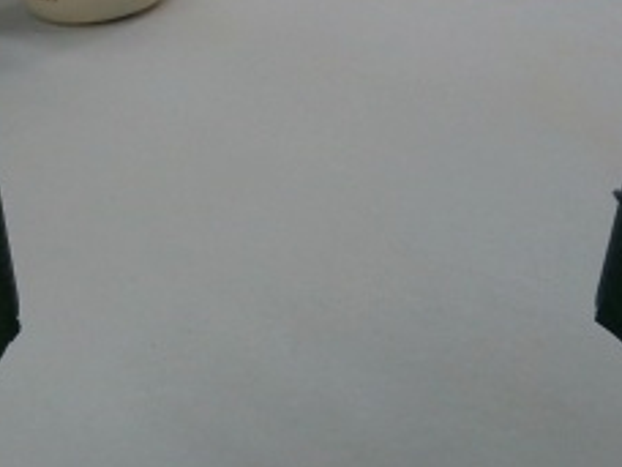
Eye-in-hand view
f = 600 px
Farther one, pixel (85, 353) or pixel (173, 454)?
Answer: pixel (85, 353)
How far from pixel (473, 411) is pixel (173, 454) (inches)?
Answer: about 3.1 in
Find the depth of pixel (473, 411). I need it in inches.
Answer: about 6.3 in
